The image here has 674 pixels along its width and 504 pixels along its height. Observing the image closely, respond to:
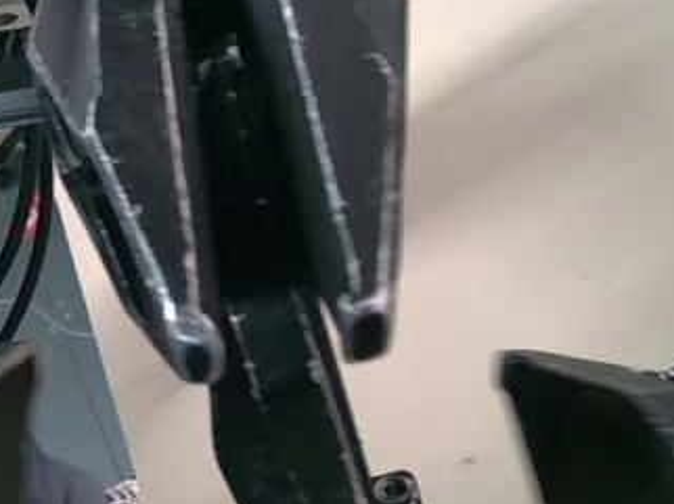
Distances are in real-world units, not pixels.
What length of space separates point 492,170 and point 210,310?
0.255m

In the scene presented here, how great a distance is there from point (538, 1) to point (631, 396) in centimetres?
29.9

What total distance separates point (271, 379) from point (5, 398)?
0.096ft

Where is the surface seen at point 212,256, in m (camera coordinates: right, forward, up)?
(-0.011, 0.072, 0.000)

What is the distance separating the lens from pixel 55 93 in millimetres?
81

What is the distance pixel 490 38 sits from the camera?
35.2 centimetres

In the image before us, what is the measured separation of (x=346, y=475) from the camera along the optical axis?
0.312ft

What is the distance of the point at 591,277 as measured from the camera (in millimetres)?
269

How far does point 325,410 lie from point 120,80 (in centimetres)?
4.2

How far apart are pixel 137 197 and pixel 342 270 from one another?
1.9 centimetres

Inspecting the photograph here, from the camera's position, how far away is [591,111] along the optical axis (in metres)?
0.308

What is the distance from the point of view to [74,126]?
7.7 cm

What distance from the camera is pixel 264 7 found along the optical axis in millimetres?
88

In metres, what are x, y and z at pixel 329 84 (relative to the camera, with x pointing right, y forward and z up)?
(-0.001, 0.079, 0.016)

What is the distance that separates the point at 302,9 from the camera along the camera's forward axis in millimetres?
85

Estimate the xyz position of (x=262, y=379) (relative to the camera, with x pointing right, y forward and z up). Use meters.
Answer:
(-0.008, 0.089, -0.014)

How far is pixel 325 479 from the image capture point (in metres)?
0.095

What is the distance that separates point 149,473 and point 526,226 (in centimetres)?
16.8
